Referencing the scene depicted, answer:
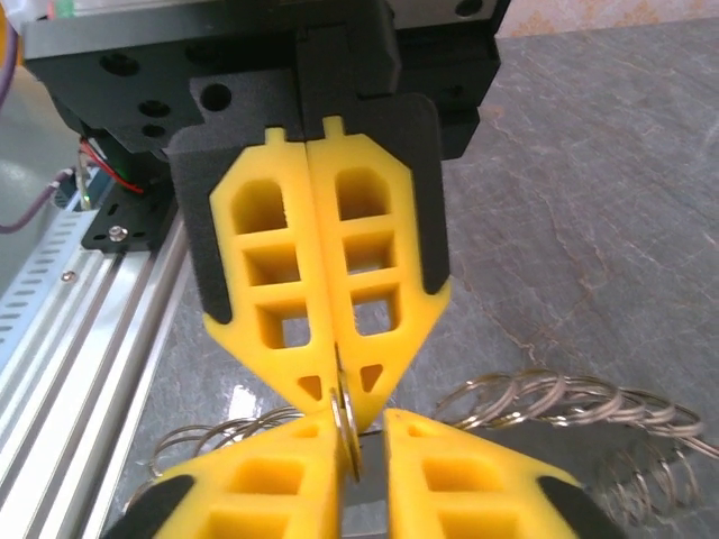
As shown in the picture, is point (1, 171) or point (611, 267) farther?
point (1, 171)

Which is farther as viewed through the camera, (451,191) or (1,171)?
(1,171)

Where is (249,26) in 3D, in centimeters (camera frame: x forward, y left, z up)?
(8.3, 2.2, 4.6)

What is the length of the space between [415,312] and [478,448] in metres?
0.029

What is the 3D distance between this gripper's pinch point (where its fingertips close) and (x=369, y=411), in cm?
0.4

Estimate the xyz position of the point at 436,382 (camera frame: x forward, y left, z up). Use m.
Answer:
(0.264, -0.044, -0.070)

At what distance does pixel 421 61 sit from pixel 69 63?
7.7cm

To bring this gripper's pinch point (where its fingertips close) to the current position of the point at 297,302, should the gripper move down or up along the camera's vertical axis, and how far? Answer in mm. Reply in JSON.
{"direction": "up", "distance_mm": 28}

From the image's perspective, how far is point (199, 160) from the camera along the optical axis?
83 millimetres

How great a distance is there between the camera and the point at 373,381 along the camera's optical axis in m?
0.094

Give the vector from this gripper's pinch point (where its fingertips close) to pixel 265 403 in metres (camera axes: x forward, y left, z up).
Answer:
(0.172, 0.060, -0.048)

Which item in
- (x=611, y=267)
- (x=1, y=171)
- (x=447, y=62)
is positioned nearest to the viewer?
(x=447, y=62)

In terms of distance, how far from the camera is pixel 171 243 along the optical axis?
0.368 m

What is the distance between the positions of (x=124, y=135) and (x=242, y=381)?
198 mm

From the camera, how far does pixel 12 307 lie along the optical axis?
0.340 m

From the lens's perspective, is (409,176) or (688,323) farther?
(688,323)

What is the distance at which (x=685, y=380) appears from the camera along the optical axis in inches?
9.79

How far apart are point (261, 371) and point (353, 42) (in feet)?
0.221

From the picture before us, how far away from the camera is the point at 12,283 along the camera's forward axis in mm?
357

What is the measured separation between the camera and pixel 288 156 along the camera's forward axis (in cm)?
8.4

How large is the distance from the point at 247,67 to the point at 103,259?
1.099 feet

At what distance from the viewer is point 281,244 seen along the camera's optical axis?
86 millimetres

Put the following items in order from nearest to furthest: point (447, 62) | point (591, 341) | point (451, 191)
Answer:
point (447, 62) → point (591, 341) → point (451, 191)

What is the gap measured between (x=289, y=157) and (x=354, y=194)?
1.6cm

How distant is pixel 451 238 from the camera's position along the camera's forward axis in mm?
339

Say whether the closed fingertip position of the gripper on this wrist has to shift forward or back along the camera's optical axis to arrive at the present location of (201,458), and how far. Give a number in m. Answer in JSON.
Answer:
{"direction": "back", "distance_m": 0.024}

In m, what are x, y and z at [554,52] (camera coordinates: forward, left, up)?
(0.518, -0.226, 0.254)
